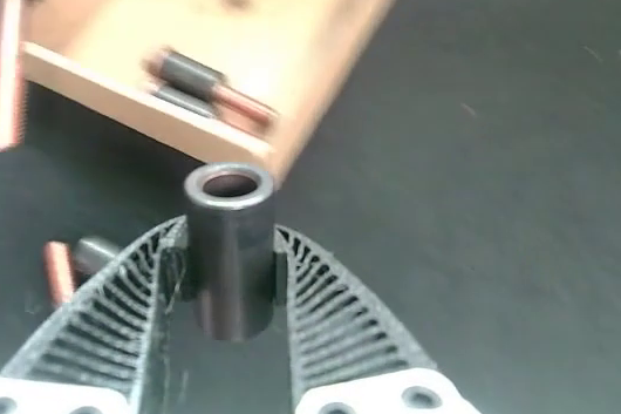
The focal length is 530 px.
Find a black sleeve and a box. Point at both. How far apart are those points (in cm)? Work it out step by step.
Black sleeve: pixel (227, 246), depth ~ 11.5 cm
Box: pixel (227, 1), depth ~ 30.8 cm
Offset in the image plane ~ 10.9 cm
Depth offset = 30.8 - 11.5 = 19.3 cm
Distance = sqrt(offset in the image plane**2 + depth offset**2) = sqrt(10.9**2 + 19.3**2) = 22.2 cm
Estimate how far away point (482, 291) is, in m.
0.22
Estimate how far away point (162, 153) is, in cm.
26.5
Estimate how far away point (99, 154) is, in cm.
26.7
